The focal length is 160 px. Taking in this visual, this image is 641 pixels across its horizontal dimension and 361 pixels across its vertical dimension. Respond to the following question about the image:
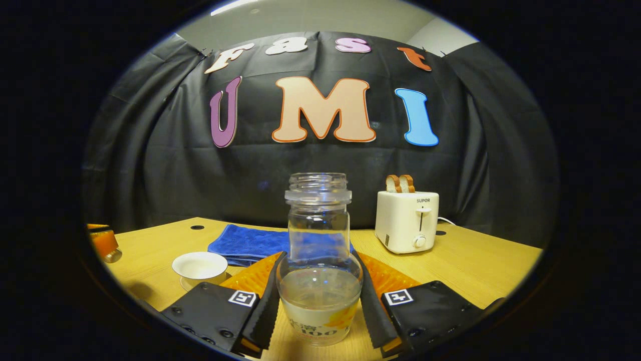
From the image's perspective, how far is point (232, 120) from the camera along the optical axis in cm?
48.6

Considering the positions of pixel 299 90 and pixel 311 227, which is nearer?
pixel 311 227

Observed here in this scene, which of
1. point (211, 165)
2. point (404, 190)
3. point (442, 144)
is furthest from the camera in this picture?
point (211, 165)

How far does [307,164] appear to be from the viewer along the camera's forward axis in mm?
545

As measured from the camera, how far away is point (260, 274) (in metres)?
0.087

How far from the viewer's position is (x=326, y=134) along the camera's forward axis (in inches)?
20.51

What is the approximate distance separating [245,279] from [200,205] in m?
0.738

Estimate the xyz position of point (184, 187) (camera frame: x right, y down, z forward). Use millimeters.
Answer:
(-694, 15, 588)

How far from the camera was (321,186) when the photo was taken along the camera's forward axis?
0.086m

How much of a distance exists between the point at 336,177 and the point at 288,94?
0.587m

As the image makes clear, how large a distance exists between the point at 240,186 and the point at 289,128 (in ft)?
1.046

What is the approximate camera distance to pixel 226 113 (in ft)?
1.665

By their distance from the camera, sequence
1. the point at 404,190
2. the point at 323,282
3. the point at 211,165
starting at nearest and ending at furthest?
the point at 323,282 → the point at 404,190 → the point at 211,165

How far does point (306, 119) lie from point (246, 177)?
1.089ft

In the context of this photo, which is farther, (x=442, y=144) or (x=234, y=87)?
(x=442, y=144)

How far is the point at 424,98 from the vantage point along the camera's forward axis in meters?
0.501

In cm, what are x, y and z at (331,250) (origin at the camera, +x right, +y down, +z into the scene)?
(0.6, 4.4, 8.5)

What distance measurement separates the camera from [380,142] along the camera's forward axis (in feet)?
1.704

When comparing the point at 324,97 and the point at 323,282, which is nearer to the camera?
the point at 323,282

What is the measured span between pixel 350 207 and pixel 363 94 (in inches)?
19.42

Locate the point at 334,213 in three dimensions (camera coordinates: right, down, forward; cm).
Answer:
(0.7, 1.8, 8.6)

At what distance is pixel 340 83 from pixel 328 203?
63.4 centimetres

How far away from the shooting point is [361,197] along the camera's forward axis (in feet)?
1.777
